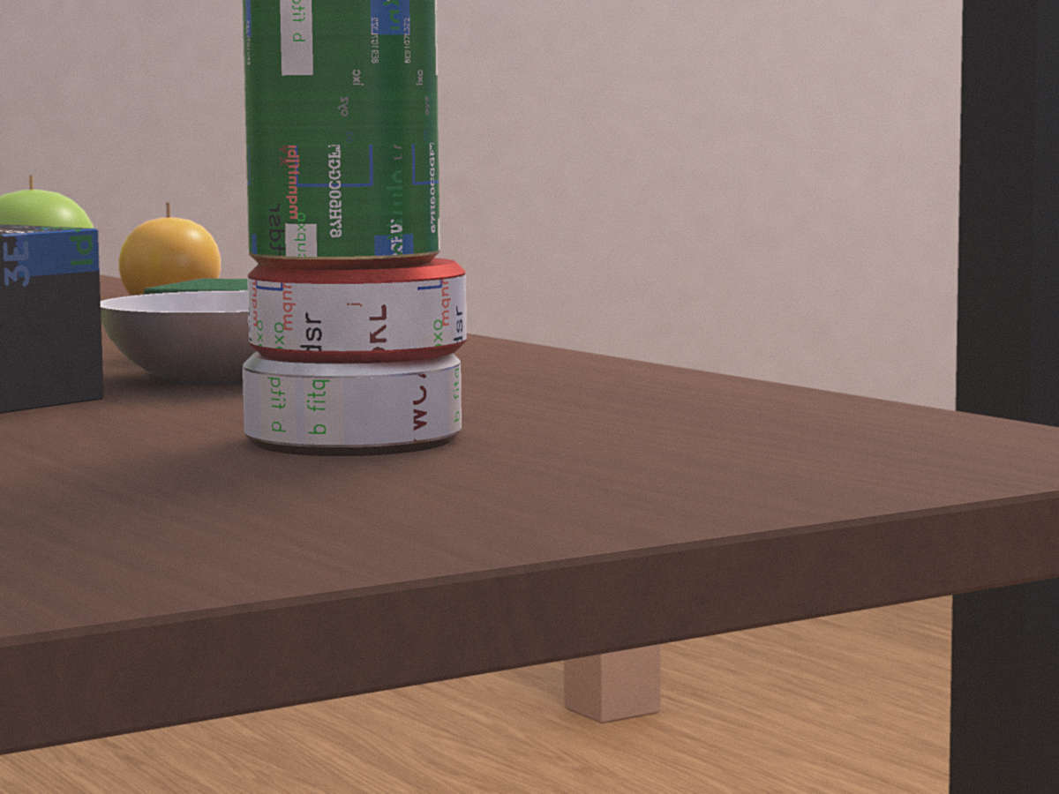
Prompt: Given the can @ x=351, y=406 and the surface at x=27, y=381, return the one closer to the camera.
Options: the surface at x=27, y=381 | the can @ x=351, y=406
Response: the can @ x=351, y=406

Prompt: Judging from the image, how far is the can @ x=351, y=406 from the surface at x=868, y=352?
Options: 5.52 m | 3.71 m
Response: 3.71 m

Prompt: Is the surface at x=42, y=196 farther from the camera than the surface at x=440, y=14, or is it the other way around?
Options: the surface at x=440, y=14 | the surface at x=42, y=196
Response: the surface at x=440, y=14

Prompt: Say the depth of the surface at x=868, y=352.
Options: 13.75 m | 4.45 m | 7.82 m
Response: 4.45 m

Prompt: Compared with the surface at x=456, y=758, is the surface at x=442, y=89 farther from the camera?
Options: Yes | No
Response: Yes

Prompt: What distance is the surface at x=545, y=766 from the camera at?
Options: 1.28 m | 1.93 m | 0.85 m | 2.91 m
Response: 2.91 m

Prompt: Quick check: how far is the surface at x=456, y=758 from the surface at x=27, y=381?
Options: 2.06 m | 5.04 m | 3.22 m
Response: 2.06 m

